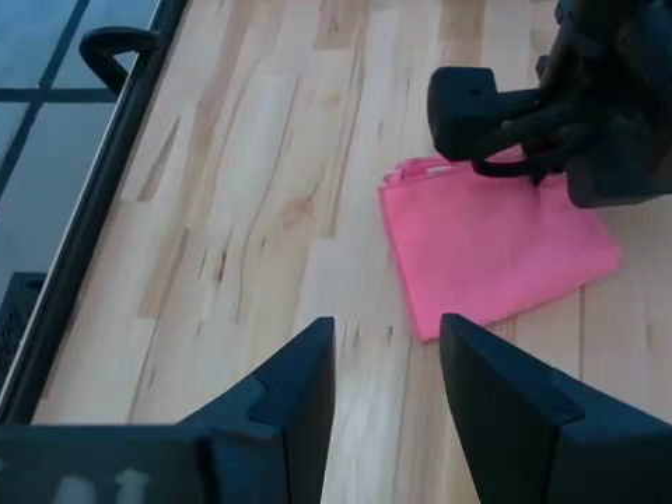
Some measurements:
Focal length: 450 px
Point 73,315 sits 44 cm from the camera.
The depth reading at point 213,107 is 49 cm.
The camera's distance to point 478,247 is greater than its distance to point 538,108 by 7 cm.
